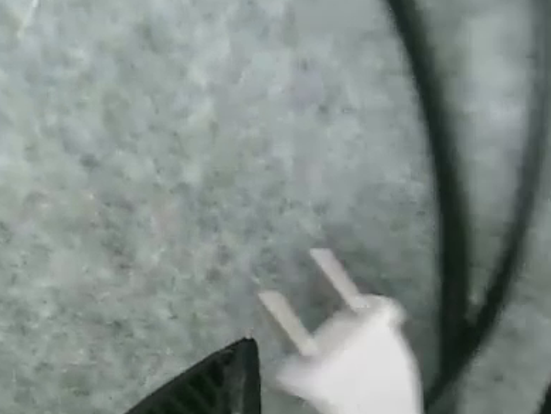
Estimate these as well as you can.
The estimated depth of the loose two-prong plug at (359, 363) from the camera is 11.1 cm.
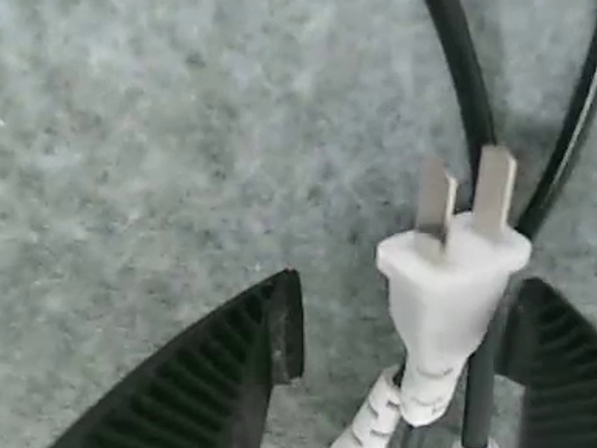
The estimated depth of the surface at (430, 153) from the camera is 12.1 cm.
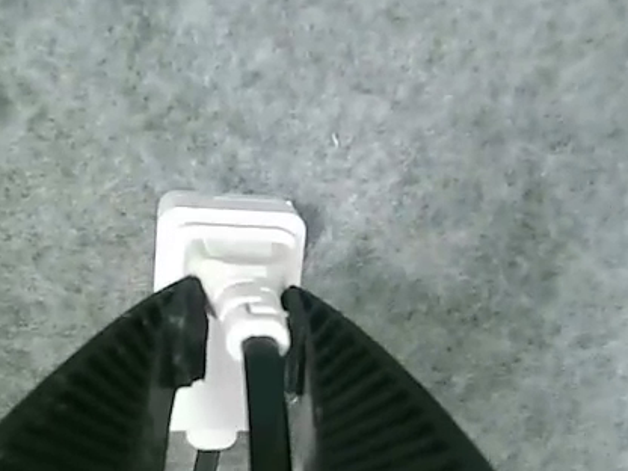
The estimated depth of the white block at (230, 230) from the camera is 13.5 cm.
